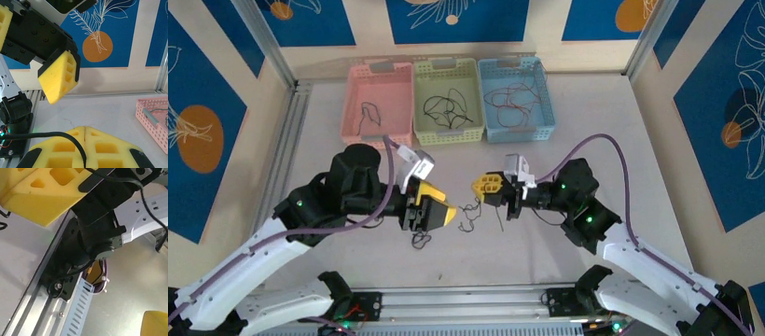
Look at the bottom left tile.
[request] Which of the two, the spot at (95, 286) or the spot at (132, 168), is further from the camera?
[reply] Comparing the spot at (132, 168) and the spot at (95, 286), the more distant object is the spot at (95, 286).
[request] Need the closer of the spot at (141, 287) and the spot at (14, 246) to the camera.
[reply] Of the spot at (141, 287) and the spot at (14, 246), nearest the camera position is the spot at (14, 246).
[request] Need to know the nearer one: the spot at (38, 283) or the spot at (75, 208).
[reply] Out of the spot at (38, 283) and the spot at (75, 208), closest to the camera is the spot at (75, 208).
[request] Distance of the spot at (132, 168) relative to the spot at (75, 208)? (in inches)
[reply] The real-world distance between the spot at (75, 208) and the spot at (132, 168) is approximately 2.0 inches.
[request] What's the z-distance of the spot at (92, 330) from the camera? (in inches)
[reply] The spot at (92, 330) sits 20.6 inches from the camera.
